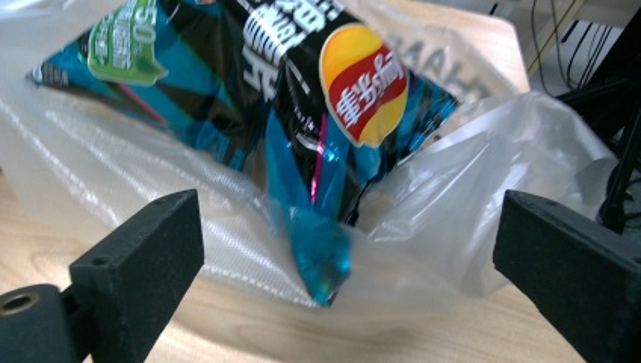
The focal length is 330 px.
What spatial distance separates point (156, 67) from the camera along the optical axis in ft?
0.531

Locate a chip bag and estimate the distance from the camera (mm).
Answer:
(303, 152), 130 mm

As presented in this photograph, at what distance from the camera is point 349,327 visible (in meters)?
0.170

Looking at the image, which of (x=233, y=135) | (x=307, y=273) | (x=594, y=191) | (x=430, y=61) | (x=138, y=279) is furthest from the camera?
(x=430, y=61)

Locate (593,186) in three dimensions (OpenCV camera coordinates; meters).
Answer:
(0.126, 0.003, 0.150)

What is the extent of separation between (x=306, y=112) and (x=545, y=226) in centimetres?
8.8

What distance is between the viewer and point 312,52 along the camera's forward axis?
0.442 ft

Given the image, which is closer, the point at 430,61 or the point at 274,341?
the point at 274,341

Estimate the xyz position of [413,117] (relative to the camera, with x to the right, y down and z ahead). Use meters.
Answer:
(0.053, -0.036, 0.185)

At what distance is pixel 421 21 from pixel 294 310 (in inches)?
15.08

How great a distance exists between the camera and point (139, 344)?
0.064 metres

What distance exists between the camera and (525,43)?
1378 mm

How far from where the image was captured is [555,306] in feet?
0.241

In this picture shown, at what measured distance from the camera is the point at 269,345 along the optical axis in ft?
0.528

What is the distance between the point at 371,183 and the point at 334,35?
2.67 inches

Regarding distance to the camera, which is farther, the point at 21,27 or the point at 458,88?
the point at 458,88

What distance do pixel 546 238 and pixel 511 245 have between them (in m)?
0.013

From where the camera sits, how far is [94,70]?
0.161 metres

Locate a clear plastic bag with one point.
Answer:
(469, 188)
